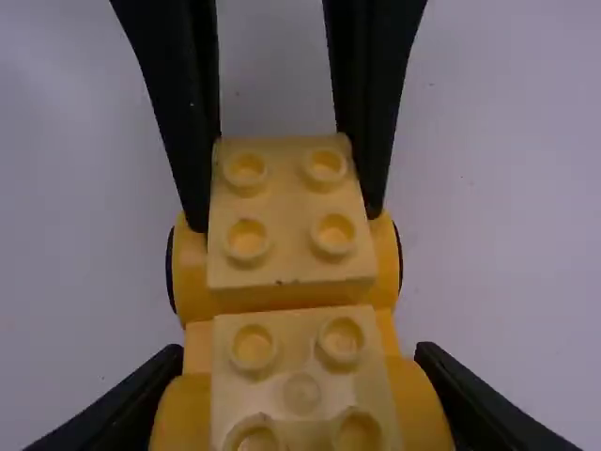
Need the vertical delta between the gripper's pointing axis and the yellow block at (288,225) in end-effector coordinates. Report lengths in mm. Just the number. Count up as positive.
+42

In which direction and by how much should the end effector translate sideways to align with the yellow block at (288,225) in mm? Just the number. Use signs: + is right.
-3

